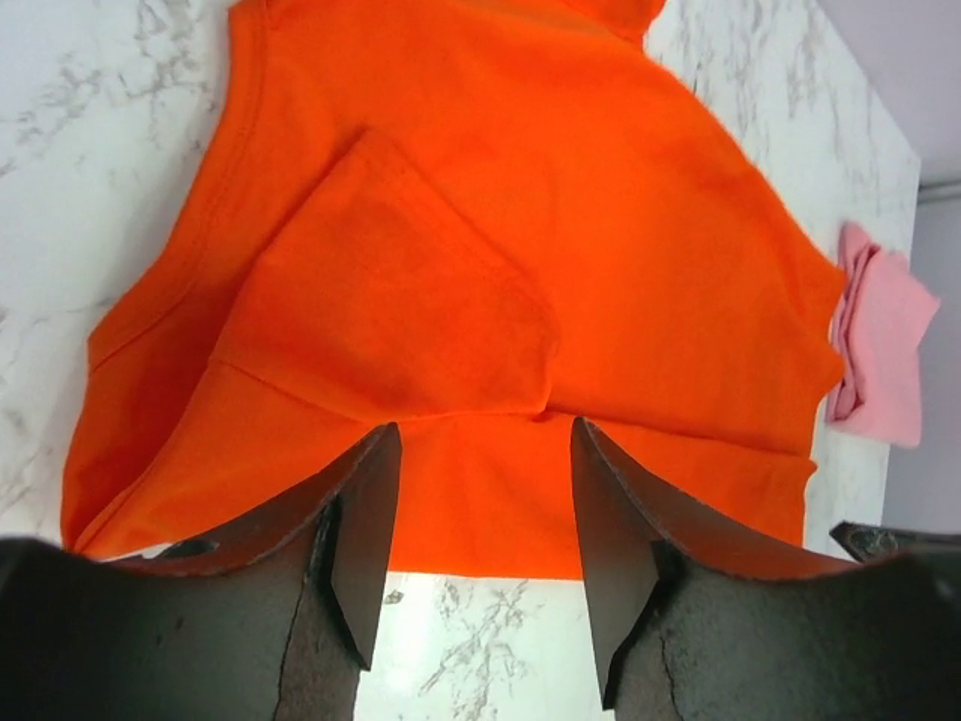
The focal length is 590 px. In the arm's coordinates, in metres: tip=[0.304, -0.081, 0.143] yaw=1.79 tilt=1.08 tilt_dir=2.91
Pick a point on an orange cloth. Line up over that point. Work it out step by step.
Orange cloth: pixel (469, 226)
Spot straight below the gripper: (319, 418)
Offset right in the image ≈ 0.082 m
Offset up in the image ≈ 0.092 m
Image right, in the arm's axes = (cos(yaw), sin(yaw)) = (cos(1.79), sin(1.79)) = (-0.217, 0.976)
Image up, in the arm's axes = (-sin(yaw), cos(yaw)) = (-0.976, -0.217)
Move = offset right × image right + offset up × image up = 0.082 × (-0.217, 0.976) + 0.092 × (-0.976, -0.217) = (-0.108, 0.060) m
Target = tip + move = (0.304, -0.081) + (-0.108, 0.060) = (0.196, -0.021) m
Distance to move = √((-0.108)² + 0.060²) = 0.124 m
Lined up before moving (within 0.02 m)? 0.124 ≥ 0.02, so no
